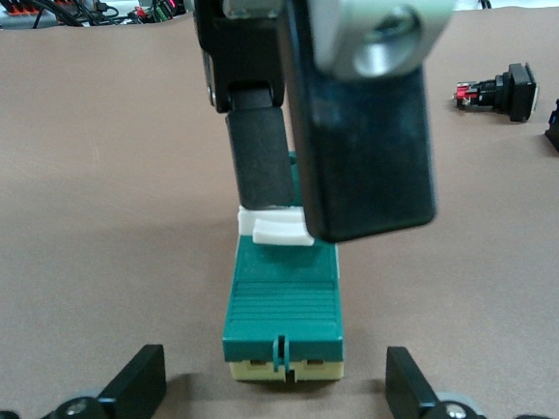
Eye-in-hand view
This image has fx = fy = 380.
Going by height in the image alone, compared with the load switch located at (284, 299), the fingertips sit lower.
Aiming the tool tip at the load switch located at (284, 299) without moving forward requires 0 centimeters right and 4 centimeters up.
